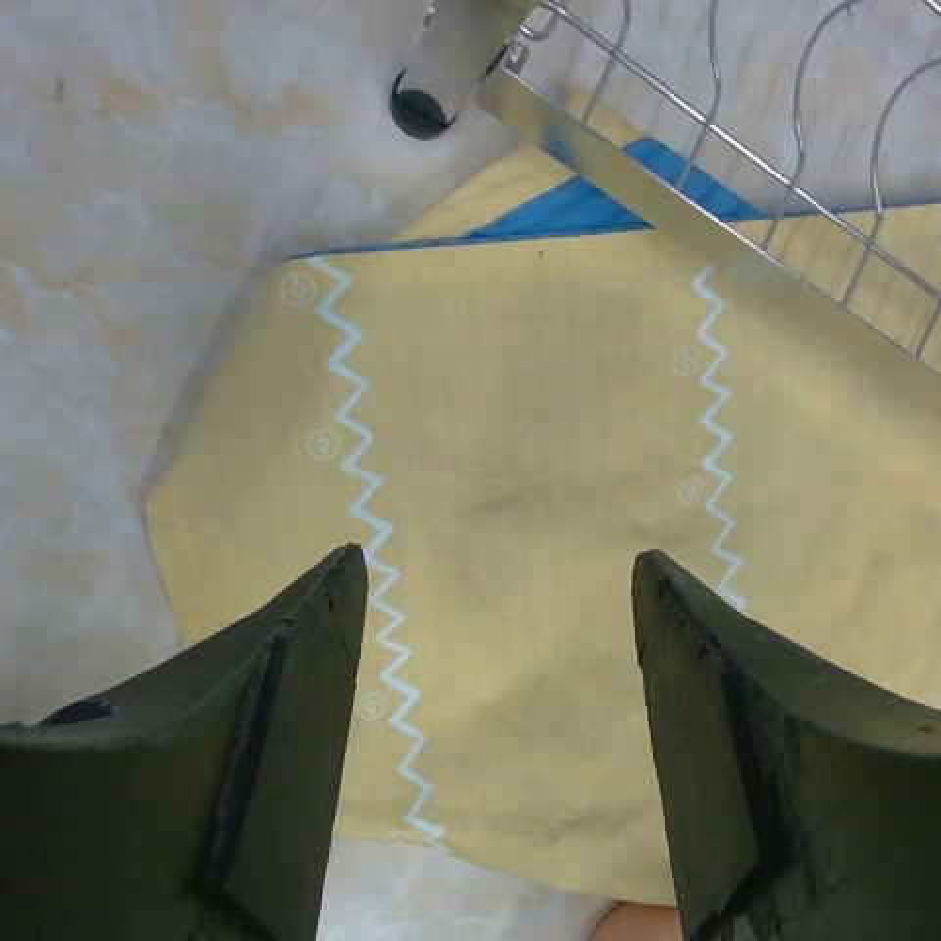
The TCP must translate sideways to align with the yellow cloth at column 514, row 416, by 4 millimetres right.
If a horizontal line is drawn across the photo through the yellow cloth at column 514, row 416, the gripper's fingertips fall below it.
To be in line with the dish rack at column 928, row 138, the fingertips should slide 182 millimetres right.
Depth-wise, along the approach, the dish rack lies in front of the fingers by 239 millimetres.
